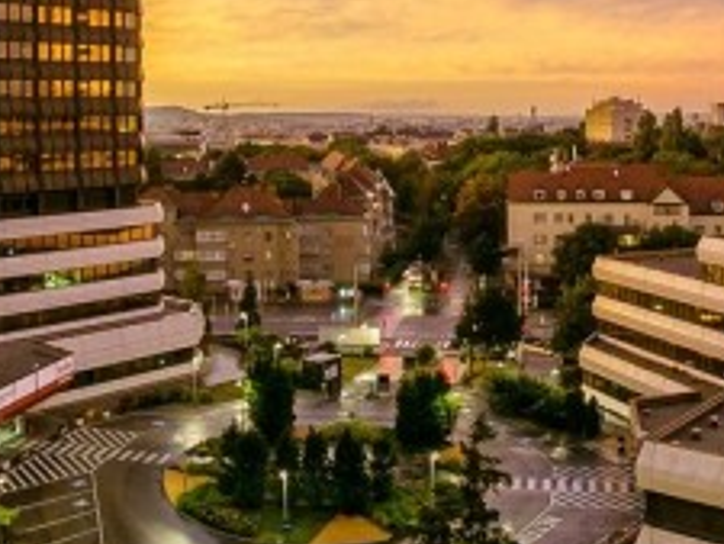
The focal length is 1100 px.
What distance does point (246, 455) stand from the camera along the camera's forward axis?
68.5 m

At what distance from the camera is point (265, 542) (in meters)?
62.3

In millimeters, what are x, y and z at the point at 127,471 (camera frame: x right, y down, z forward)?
(-15809, 13098, 75193)

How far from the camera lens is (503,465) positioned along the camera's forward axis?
77545mm

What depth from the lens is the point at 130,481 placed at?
240 ft

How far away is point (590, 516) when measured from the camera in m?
67.2

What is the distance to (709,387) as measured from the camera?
75445mm

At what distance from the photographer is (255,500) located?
2643 inches

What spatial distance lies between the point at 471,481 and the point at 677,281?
50174mm

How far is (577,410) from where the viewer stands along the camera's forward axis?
82.0m

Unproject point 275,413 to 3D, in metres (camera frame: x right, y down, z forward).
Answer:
(-5.56, 8.70, 70.79)

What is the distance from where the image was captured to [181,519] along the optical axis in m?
66.7

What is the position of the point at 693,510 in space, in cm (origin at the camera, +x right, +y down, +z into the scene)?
(1136, 802, 3945)
